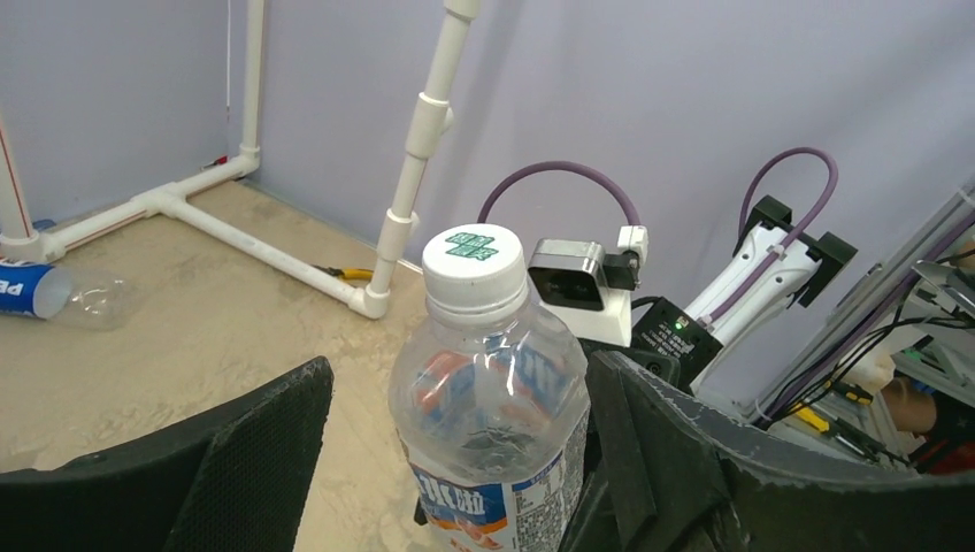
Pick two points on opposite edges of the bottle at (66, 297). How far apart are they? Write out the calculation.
Real size ≈ 6.1 cm
Edge pixels: (63, 323), (70, 269)
Size in the image = sqrt((70 - 63)^2 + (323 - 269)^2) = 54 px
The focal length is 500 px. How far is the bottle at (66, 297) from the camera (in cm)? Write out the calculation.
Distance = focal length * real size / size in the image = 500 * 6.1 / 54 = 56.5 cm
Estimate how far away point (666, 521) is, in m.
0.092
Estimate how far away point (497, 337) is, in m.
0.140
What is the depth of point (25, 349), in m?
0.507
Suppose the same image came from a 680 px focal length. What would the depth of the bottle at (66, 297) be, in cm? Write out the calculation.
Distance = focal length * real size / size in the image = 680 * 6.1 / 54 = 76.8 cm
